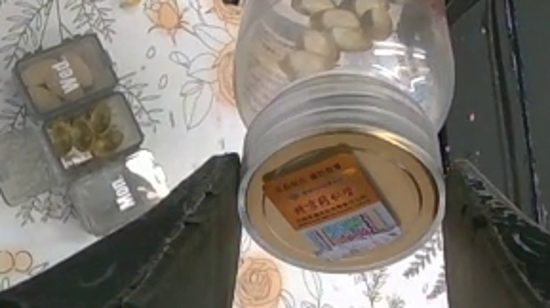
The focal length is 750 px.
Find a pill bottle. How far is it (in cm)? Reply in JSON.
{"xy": [343, 46], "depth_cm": 15.1}
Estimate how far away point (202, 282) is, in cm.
10.7
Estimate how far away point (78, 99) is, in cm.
32.6
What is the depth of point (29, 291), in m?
0.080
